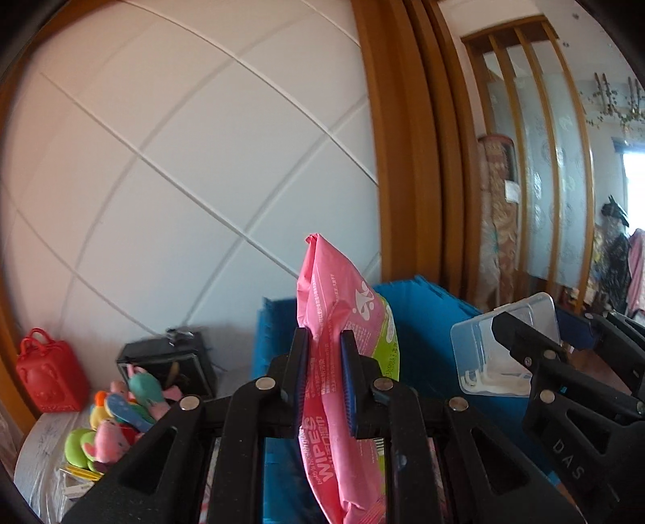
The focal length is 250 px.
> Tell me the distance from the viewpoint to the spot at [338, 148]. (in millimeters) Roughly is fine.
729 millimetres.
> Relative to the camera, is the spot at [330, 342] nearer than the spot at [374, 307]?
Yes.
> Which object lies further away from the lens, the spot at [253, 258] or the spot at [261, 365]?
The spot at [253, 258].
